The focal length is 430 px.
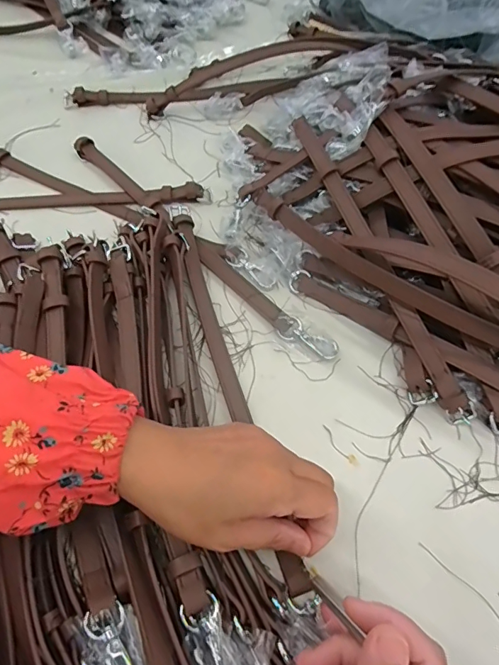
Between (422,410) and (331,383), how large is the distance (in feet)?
0.25

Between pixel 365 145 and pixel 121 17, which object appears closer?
pixel 365 145

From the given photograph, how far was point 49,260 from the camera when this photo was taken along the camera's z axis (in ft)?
1.20

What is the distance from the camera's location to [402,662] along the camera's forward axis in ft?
0.65

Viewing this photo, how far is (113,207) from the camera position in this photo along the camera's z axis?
45.2 centimetres

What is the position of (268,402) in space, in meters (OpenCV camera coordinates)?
(0.015, 0.057, 0.352)

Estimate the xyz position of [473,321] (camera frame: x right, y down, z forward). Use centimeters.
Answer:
(17.2, -0.8, 33.0)

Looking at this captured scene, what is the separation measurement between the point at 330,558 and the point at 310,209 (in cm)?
30.2

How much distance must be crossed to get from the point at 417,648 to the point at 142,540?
0.16m

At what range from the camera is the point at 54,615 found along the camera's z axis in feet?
0.83

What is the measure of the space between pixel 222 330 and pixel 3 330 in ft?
0.58

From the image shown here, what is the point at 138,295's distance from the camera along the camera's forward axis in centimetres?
37.9

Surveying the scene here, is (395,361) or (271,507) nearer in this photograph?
(271,507)

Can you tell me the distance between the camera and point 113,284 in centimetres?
37.1

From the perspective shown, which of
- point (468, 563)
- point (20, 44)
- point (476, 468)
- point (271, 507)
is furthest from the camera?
point (20, 44)

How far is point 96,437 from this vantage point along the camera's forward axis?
24.5cm

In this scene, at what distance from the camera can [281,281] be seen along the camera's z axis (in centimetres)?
40.7

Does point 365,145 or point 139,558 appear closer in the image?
point 139,558

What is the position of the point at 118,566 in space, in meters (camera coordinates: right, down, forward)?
(-0.082, 0.147, 0.271)

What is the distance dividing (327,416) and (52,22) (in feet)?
2.18

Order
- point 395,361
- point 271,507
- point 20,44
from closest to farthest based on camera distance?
point 271,507 < point 395,361 < point 20,44

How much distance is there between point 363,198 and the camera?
0.39 meters

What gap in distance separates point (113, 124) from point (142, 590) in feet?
1.64
